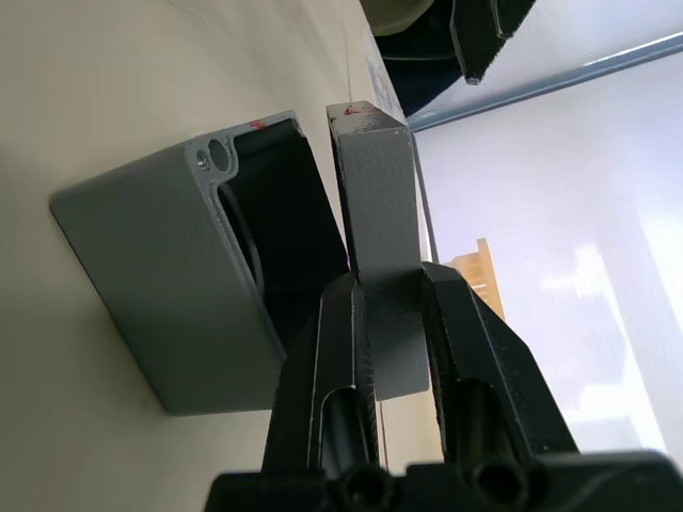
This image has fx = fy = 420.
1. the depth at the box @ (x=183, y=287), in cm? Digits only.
10.6
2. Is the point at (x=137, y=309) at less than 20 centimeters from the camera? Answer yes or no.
Yes
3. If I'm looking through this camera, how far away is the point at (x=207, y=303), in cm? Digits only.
10.7
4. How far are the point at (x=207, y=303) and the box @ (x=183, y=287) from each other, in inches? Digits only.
0.3
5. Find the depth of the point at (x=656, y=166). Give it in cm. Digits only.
86.9
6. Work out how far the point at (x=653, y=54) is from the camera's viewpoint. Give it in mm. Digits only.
918
